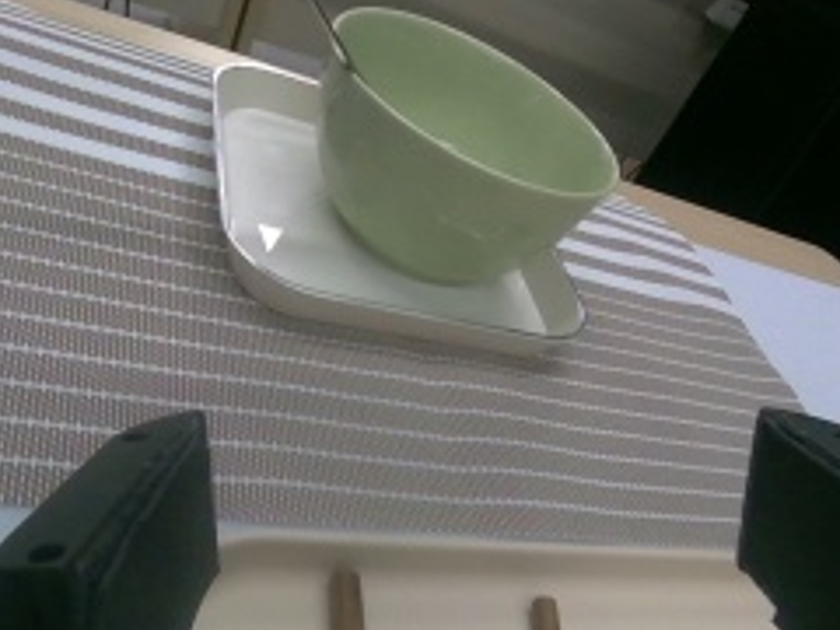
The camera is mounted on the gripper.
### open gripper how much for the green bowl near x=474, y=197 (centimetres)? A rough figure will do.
about 10 centimetres

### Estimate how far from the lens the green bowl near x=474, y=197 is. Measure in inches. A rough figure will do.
about 10 inches

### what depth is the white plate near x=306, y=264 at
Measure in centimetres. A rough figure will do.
about 28 centimetres

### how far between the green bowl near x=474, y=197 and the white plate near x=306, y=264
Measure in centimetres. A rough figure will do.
about 7 centimetres

